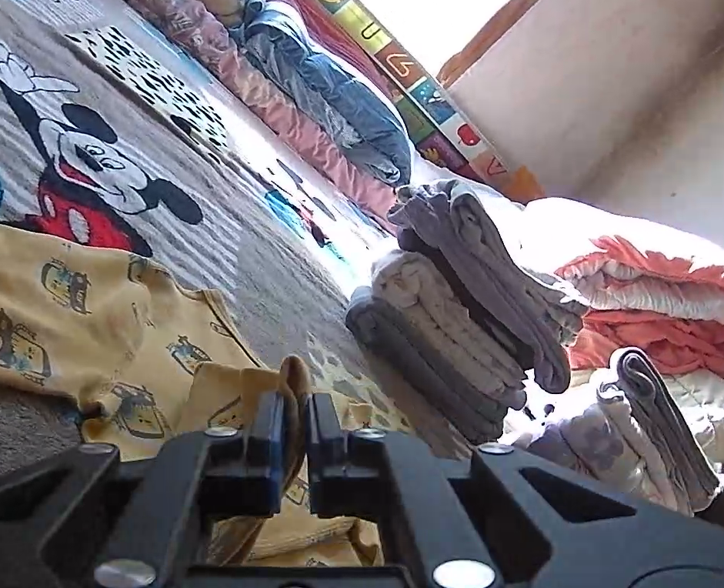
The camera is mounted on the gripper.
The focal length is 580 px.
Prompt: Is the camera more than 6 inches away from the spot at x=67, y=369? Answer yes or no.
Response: Yes.

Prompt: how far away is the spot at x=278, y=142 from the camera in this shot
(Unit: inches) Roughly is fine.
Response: 45

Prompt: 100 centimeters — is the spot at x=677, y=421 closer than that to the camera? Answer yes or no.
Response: Yes.

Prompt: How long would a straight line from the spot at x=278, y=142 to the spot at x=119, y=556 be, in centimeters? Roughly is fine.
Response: 114

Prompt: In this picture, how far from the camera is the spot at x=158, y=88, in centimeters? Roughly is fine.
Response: 72

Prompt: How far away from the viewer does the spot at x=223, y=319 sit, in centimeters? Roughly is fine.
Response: 36

